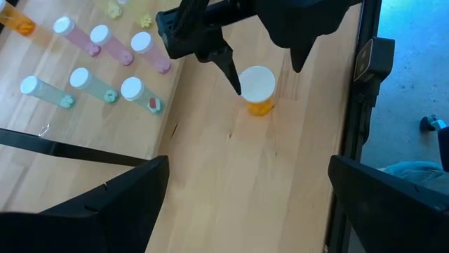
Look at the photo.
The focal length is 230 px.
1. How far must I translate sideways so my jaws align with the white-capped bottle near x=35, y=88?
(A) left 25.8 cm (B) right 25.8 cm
(A) left 25.8 cm
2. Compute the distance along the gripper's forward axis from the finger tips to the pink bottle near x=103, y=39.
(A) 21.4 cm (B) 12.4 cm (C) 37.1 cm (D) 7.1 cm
(A) 21.4 cm
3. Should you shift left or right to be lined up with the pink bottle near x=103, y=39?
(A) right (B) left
(B) left
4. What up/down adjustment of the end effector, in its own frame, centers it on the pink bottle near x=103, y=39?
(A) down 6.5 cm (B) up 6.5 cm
(B) up 6.5 cm
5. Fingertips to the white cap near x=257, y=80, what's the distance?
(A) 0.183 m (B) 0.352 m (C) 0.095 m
(A) 0.183 m
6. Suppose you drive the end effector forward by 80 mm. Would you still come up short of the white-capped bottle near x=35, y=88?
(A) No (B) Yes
(B) Yes
